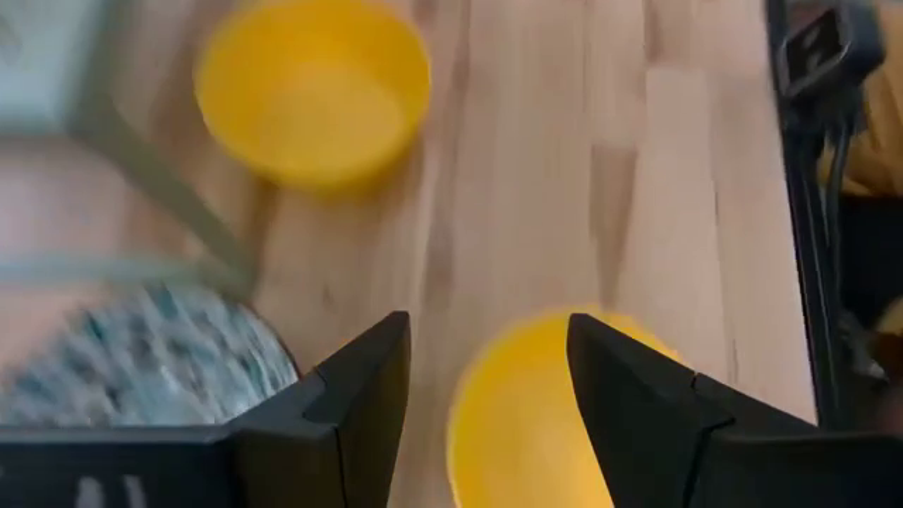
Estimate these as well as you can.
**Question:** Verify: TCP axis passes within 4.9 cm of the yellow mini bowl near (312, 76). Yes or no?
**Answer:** No.

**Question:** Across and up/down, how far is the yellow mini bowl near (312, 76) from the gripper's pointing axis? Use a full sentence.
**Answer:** To line the gripper up with the yellow mini bowl near (312, 76) in its own frame, it should move 100 mm to the left and 65 mm up.

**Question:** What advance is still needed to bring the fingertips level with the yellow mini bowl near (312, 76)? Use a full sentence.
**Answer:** For the fingertips to be even with the yellow mini bowl near (312, 76), the arm must advance 208 mm.

